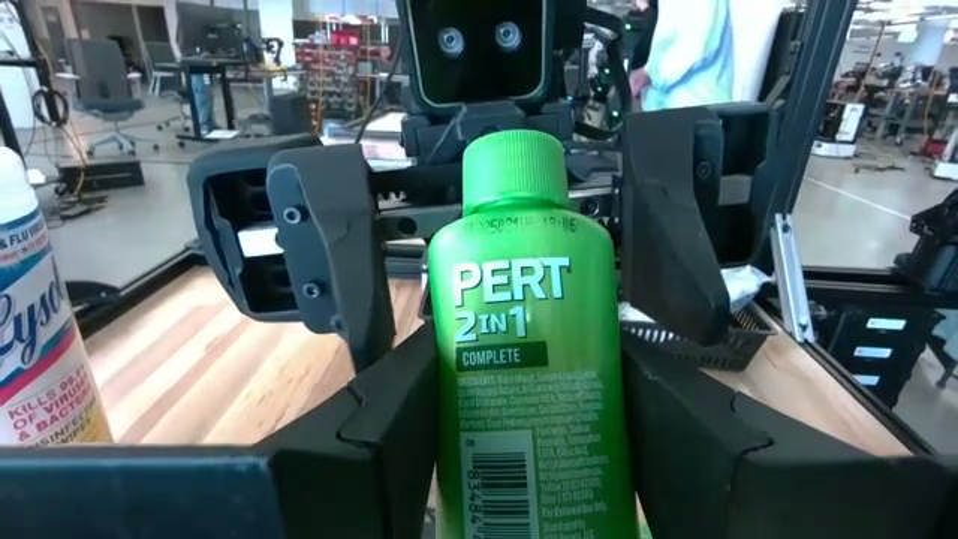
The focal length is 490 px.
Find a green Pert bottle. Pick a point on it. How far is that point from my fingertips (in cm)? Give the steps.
Where the fingertips would meet: pixel (527, 358), depth ~ 11.0 cm
Green Pert bottle: pixel (533, 451), depth ~ 8.5 cm
Forward = object depth - fingertip depth = 8.5 - 11.0 = -2.5 cm
Right of the fingertips ~ -0.1 cm
Down from the fingertips ~ 1.2 cm
Straight-line distance = sqrt(forward**2 + right**2 + down**2) = sqrt((-2.5)**2 + (-0.1)**2 + 1.2**2) = 2.8 cm
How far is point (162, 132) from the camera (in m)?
4.913
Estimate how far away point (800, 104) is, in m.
0.531
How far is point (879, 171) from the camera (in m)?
4.972
